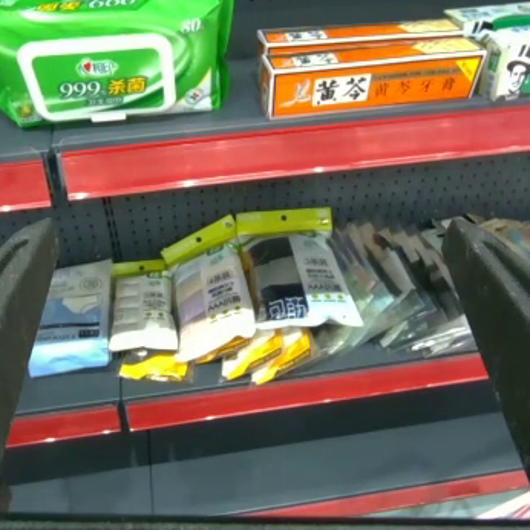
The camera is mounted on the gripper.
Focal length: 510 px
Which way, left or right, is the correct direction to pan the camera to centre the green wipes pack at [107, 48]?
Left
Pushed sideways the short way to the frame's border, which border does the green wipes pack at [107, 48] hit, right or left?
Left
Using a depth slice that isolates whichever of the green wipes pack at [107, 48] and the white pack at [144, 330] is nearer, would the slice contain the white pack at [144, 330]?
No
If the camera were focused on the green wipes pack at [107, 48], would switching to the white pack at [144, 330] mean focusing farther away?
Yes
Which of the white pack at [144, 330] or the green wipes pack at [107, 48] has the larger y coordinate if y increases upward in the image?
The green wipes pack
